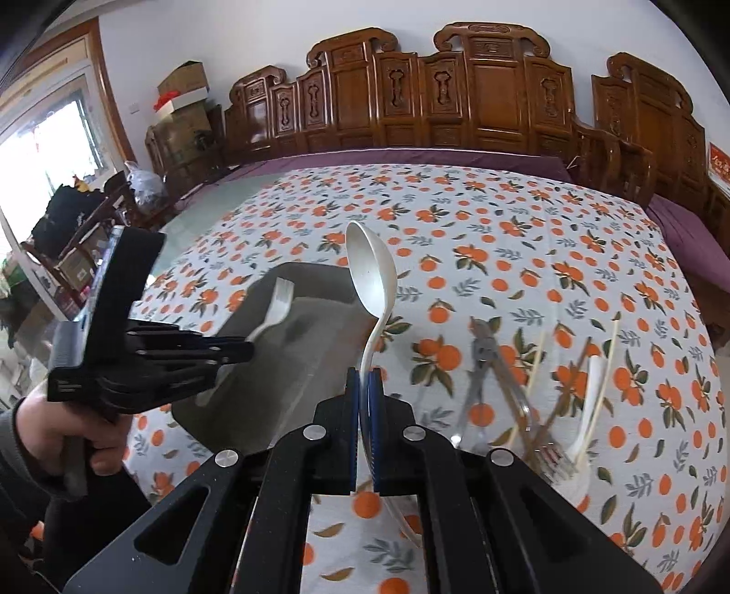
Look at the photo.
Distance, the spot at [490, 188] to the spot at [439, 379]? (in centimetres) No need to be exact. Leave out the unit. 43
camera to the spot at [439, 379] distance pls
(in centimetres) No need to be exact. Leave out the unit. 23
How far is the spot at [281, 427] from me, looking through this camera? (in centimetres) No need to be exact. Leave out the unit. 22
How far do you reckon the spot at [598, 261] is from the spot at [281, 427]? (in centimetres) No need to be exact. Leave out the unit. 45
